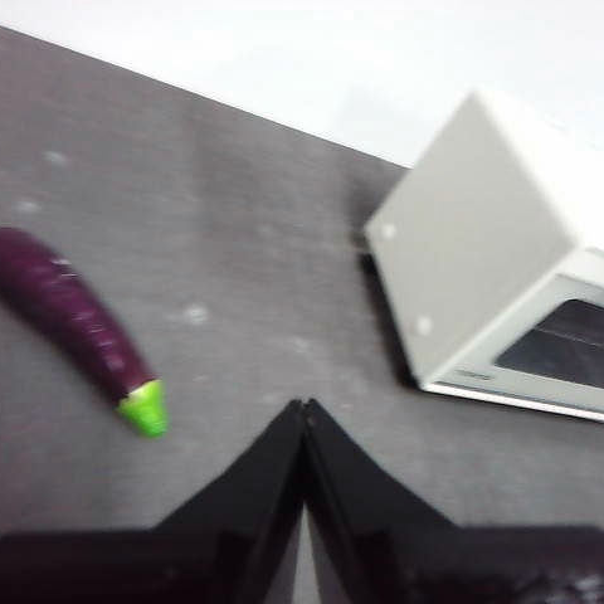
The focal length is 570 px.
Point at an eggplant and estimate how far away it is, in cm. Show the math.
Pixel: (37, 282)
Edges: (58, 346), (101, 302)
Span in pixels = √((101 - 58)² + (346 - 302)²) = 62 px
Actual span ≈ 3.8 cm
Distance from the camera = focal length × actual span / span in pixels = 570 × 3.8 / 62 = 34.9 cm
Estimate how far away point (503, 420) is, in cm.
53.6
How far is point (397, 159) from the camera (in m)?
0.806
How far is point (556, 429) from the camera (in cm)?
56.6
